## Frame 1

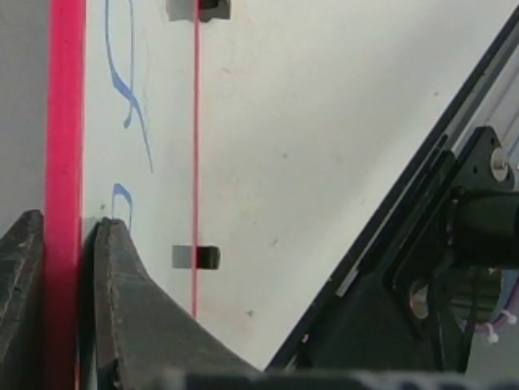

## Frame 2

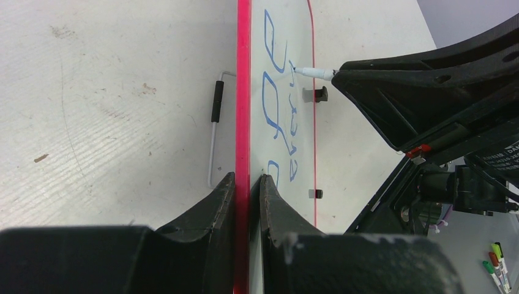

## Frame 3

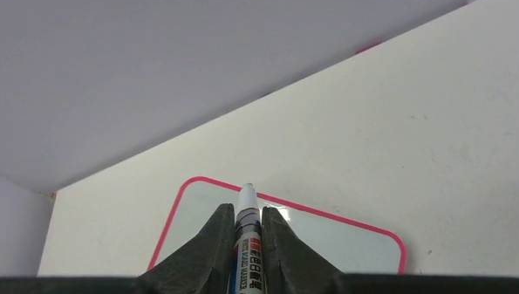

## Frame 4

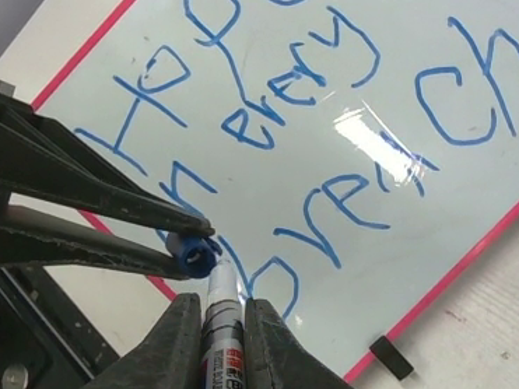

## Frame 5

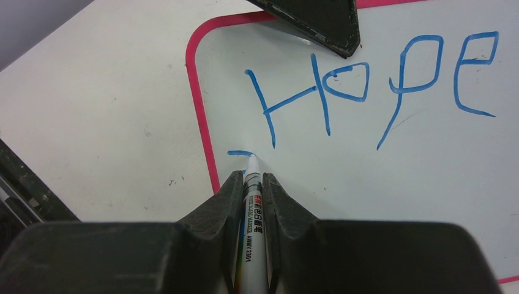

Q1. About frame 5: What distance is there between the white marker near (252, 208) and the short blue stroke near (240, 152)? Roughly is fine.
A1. About 8 centimeters

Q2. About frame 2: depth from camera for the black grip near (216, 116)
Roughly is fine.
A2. About 34 centimeters

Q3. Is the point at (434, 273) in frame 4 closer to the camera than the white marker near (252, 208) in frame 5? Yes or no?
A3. No

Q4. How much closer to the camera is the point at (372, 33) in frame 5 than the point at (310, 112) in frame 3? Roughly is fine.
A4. 48 centimeters

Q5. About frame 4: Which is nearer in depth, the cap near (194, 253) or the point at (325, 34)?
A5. The cap near (194, 253)

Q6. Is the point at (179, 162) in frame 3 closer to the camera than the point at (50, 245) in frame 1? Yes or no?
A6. No

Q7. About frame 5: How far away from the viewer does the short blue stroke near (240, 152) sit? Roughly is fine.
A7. About 19 centimeters

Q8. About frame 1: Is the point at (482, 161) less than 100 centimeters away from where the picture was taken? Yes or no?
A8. Yes

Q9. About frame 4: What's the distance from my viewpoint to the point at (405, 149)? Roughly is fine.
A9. About 39 centimeters

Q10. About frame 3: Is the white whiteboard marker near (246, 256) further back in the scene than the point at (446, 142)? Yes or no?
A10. No

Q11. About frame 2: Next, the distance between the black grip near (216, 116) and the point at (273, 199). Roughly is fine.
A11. About 25 centimeters

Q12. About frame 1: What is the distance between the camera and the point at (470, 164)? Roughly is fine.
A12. About 64 centimeters

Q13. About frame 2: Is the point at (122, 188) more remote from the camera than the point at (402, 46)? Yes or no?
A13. No

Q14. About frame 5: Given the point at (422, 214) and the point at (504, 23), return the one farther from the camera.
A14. The point at (422, 214)

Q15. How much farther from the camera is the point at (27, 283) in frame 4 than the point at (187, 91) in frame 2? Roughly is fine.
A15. 25 centimeters

